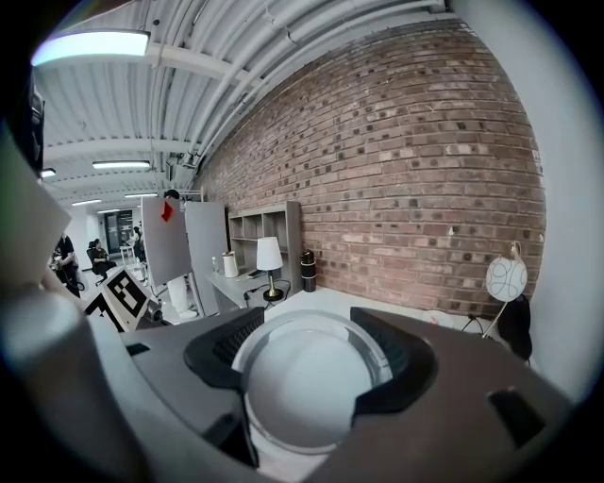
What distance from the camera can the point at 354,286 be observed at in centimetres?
79.4

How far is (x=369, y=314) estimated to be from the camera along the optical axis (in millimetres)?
81

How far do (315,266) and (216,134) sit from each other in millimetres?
2098

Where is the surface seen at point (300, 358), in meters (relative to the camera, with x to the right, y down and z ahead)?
(-0.003, 0.068, 0.068)

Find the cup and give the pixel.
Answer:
(310, 378)

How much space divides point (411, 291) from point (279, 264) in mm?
721

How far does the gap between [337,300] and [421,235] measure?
54.9cm

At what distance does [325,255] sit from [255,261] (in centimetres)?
79.1

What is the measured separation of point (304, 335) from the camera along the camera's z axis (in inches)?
3.17

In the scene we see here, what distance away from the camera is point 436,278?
0.514 m

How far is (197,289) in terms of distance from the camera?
143.1 centimetres

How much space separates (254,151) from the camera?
1233 mm

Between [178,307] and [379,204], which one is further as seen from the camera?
[178,307]

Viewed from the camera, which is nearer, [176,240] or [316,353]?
[316,353]

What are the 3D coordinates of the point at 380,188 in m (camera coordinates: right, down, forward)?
(0.369, -0.255, 0.631)

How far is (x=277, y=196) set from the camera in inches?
43.28

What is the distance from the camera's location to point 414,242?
568mm
